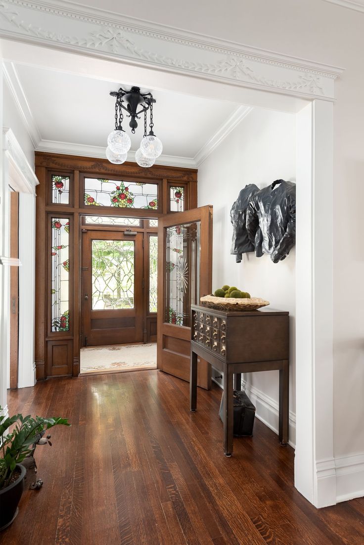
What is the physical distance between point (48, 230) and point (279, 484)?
3.55 meters

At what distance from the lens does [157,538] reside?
1522 mm

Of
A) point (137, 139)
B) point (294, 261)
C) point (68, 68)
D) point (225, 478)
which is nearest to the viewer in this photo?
point (68, 68)

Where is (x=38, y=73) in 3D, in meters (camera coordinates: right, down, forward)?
(-1.15, -1.60, 2.56)

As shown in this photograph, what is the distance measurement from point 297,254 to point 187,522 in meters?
1.56

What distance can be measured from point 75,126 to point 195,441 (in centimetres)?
336

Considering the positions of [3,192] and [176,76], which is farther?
[3,192]

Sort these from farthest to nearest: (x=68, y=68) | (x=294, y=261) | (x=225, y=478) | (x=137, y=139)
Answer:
(x=137, y=139), (x=294, y=261), (x=225, y=478), (x=68, y=68)

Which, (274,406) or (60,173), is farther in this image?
(60,173)

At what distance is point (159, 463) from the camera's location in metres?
2.14

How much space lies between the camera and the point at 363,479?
1.88 meters

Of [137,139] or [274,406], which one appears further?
[137,139]

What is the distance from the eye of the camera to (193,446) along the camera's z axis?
2342 millimetres

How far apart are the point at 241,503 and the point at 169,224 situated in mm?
3005

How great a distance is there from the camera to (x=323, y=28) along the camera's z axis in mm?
1865

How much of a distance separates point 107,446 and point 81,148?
340 centimetres

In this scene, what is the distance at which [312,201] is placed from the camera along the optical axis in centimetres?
179

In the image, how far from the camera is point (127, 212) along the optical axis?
423 centimetres

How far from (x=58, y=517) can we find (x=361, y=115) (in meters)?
2.81

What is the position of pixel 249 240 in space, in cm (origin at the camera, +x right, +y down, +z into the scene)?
(61, -29, 289)

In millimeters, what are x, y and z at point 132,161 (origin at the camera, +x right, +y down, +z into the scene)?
(-651, -1461, 4215)

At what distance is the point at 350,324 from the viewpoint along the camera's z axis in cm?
188

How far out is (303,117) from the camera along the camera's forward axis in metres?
1.87
